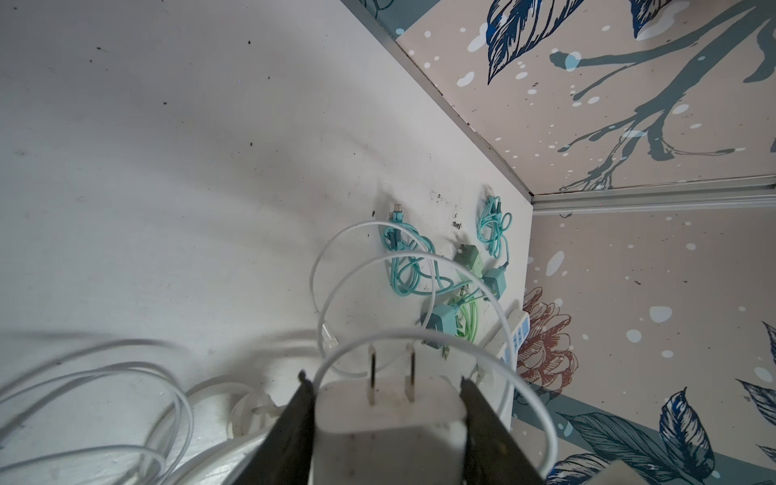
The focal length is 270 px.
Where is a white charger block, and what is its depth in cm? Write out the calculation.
Pixel: (397, 440)
Edges: (315, 430), (467, 430)
Apparent size = 467 - 315 = 152 px
Physical size ≈ 4.1 cm
Depth = focal length · physical size / apparent size = 270 · 4.1 / 152 = 7.3 cm
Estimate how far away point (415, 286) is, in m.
0.351
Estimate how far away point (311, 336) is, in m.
0.256
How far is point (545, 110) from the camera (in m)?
0.441
